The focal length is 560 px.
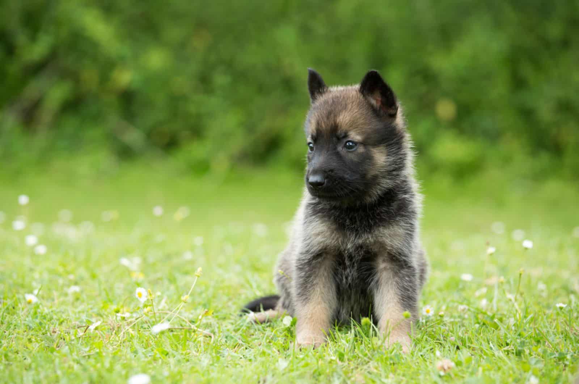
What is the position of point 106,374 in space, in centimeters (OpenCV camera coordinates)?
(-83, 83, 253)

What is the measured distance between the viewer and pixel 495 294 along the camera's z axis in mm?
4074

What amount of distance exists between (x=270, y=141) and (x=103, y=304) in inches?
403

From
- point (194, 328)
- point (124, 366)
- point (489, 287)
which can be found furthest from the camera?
point (489, 287)

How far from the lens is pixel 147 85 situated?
13492mm

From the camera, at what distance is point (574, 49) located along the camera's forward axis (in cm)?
1231

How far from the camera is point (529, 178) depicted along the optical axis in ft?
39.2

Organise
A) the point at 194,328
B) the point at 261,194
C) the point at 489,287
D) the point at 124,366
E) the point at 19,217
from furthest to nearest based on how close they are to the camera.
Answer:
the point at 261,194
the point at 19,217
the point at 489,287
the point at 194,328
the point at 124,366

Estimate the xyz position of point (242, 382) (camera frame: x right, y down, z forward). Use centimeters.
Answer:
(-22, 89, 261)

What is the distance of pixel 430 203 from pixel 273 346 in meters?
8.74

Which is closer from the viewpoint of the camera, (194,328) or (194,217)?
(194,328)

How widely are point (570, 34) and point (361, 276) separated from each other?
11366mm

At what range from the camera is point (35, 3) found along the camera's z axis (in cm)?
1320

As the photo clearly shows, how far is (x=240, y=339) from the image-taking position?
323 cm

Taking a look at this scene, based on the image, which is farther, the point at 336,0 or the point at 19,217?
the point at 336,0

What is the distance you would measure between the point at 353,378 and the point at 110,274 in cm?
270

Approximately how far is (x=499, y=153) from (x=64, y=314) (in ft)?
34.6

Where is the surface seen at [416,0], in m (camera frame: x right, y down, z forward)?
(2.78, -4.18, 12.20)

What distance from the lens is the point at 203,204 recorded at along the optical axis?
11281mm

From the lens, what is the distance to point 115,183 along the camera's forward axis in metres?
12.3

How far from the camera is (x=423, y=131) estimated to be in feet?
40.1

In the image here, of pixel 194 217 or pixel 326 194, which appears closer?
pixel 326 194

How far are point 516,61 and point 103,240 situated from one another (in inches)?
412
